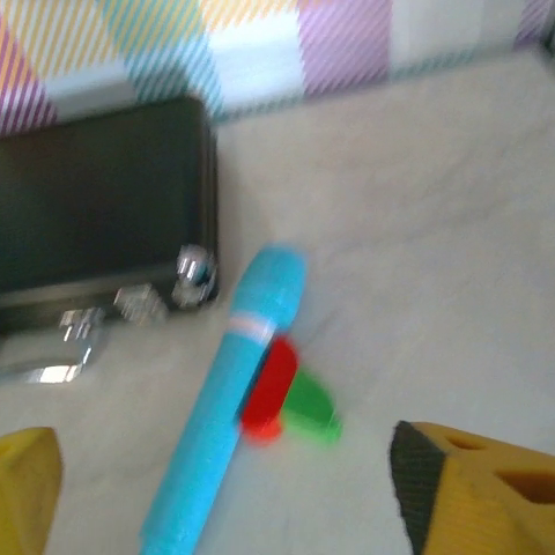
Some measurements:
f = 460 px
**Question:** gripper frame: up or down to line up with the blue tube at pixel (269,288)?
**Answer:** Down

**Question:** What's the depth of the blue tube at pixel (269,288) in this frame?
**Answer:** 29.7 cm

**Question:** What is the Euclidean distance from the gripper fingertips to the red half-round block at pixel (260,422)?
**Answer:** 17.7 cm

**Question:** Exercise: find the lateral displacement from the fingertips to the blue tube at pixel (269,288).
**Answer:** Right by 3.0 cm

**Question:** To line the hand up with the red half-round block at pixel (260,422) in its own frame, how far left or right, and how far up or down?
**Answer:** Right by 2.1 cm, down by 11.8 cm

